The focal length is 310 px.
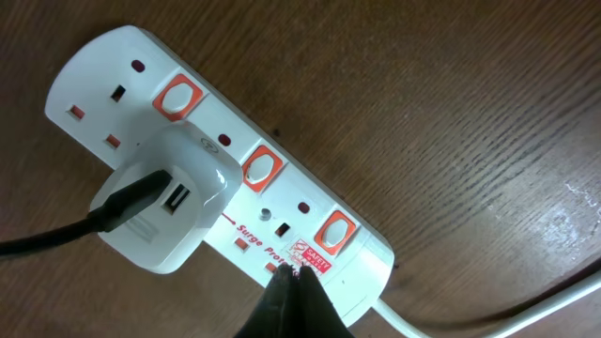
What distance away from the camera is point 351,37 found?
0.171 metres

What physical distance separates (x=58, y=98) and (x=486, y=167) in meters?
0.244

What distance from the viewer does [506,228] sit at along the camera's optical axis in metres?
0.194

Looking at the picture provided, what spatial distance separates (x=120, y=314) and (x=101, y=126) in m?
0.142

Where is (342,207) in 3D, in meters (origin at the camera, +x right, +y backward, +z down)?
(0.025, -0.172, 0.023)

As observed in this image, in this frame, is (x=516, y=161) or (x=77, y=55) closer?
(x=77, y=55)

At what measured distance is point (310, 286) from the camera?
77 mm

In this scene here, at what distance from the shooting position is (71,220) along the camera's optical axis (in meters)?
0.200

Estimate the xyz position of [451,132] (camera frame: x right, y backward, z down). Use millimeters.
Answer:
(92, -181, -21)

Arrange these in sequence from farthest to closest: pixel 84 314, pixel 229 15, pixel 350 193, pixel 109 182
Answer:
pixel 84 314 → pixel 350 193 → pixel 229 15 → pixel 109 182

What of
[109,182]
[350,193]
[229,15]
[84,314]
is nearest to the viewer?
[109,182]

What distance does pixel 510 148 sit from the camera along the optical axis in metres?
0.183

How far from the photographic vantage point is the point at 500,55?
0.171 metres

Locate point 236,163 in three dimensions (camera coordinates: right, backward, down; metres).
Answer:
(-0.030, -0.148, -0.002)

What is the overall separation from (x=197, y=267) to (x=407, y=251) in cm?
14.0

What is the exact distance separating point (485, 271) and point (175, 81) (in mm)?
224

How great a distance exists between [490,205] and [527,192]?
0.023 meters

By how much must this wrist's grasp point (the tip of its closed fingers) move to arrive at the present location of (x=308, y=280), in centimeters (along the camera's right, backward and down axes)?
(0.3, 1.3, -0.5)

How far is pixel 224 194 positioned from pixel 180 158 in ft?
0.086

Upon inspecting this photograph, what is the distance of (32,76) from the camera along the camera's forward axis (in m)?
0.180

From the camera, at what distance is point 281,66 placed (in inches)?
6.90

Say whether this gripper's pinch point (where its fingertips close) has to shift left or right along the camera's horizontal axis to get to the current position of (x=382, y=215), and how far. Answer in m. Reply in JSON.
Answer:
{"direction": "right", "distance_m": 0.054}

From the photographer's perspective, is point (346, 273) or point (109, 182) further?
point (346, 273)

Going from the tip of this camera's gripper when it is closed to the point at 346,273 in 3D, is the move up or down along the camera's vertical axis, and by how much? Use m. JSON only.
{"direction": "down", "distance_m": 0.027}

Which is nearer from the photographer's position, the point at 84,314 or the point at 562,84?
the point at 562,84

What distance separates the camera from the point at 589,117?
0.177 meters

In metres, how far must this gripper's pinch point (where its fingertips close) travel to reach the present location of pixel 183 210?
0.064
